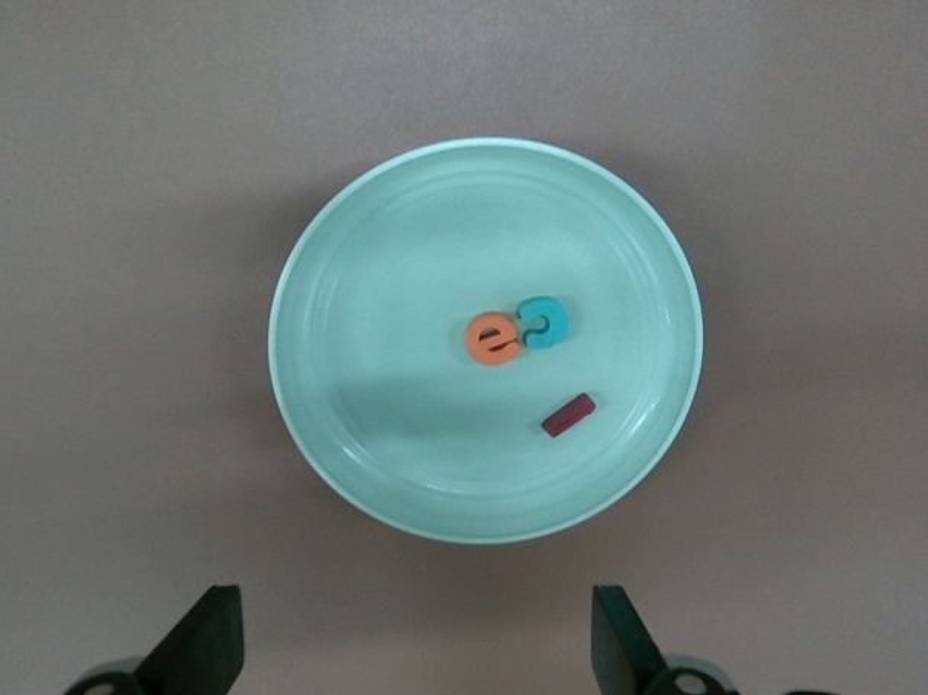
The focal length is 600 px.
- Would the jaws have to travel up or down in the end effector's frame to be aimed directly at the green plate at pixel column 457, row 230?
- In gripper coordinates, the vertical direction toward the green plate at pixel column 457, row 230 is up.
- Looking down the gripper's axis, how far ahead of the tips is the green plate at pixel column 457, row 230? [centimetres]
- The green plate at pixel column 457, row 230 is 11.4 centimetres ahead.
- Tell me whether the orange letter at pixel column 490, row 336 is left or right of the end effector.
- My answer: right.
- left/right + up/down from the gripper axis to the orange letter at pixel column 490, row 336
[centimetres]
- The gripper should go 2.6 centimetres right and 7.0 centimetres up.
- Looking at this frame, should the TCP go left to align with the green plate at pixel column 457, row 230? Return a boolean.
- false
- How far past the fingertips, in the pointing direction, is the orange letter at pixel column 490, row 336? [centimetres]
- About 12.4 centimetres.
